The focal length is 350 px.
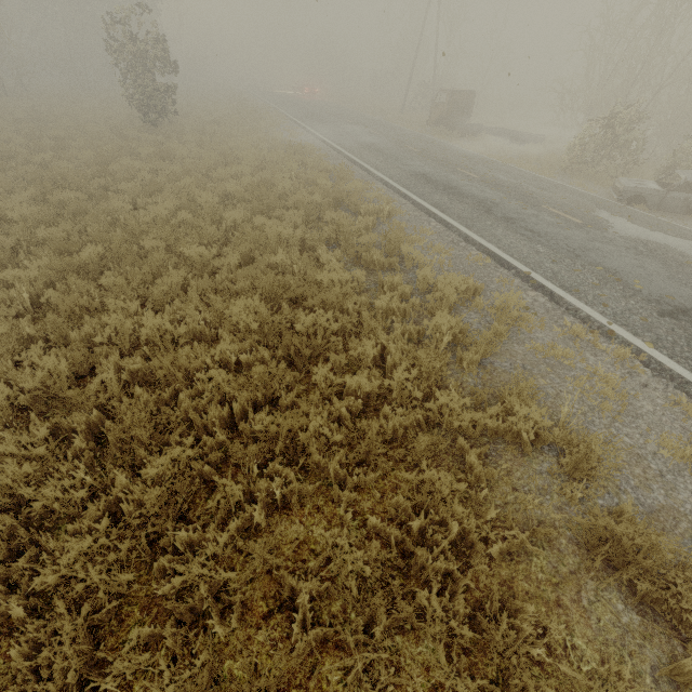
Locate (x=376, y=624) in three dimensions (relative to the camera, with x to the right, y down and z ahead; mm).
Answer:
(244, 2208, 2744)

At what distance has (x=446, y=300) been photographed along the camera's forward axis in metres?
5.98

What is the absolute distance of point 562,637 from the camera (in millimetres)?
2904

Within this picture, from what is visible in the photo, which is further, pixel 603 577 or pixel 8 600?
pixel 603 577

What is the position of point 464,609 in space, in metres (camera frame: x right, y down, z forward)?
(0.95, 2.11, 2.78)

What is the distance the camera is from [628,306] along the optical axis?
6520 mm

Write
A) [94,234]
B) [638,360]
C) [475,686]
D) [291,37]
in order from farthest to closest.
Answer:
1. [291,37]
2. [94,234]
3. [638,360]
4. [475,686]

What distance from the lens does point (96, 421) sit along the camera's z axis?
409 cm

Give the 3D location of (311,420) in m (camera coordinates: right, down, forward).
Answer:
(-0.39, 0.84, 3.95)

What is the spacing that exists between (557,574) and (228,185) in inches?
453

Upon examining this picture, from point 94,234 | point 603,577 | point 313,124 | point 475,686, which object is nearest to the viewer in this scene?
point 475,686

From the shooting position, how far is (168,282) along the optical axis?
19.9 feet

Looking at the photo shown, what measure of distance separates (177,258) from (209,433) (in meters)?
4.59

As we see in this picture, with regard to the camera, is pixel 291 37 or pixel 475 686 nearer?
pixel 475 686

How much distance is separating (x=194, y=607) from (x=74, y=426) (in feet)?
8.32

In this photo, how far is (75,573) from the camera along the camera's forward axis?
2600 millimetres

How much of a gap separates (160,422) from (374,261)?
516 cm

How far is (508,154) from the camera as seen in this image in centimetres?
1955

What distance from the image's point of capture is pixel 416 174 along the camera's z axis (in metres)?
13.6

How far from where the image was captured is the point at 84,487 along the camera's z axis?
345cm

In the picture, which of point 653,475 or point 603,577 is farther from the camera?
point 653,475
